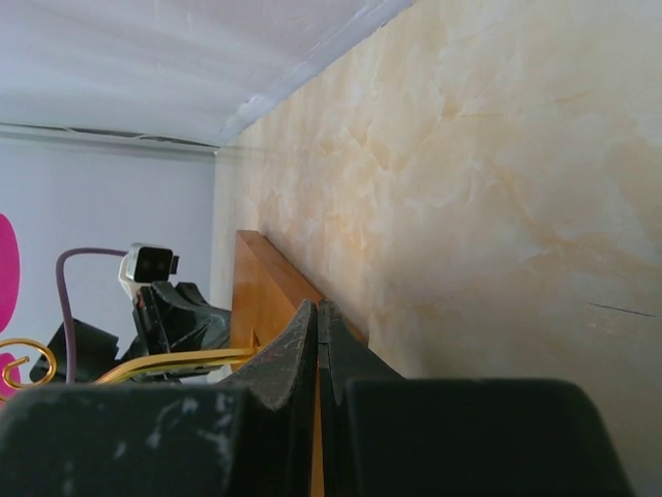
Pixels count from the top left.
**Question:** Would you say the surface at (x=512, y=145) sits under 200 millimeters away from the camera?
**Answer:** Yes

**Question:** Give me the direct distance from the surface at (x=418, y=213) to the surface at (x=366, y=271). (in millimetres)
**Answer:** Approximately 41 millimeters

**Question:** the depth at the surface at (x=418, y=213), in millimetres?
**Answer:** Approximately 129 millimeters

**Question:** Which sits further from the lens, the surface at (x=366, y=271) or the surface at (x=488, y=259)?
**Answer:** The surface at (x=366, y=271)

**Question:** Estimate the camera's range to the surface at (x=329, y=212). (in millimetres)
**Answer:** Approximately 201 millimeters

**Question:** Quick one: depth of the surface at (x=71, y=299), in millimetres?
**Answer:** Approximately 733 millimeters

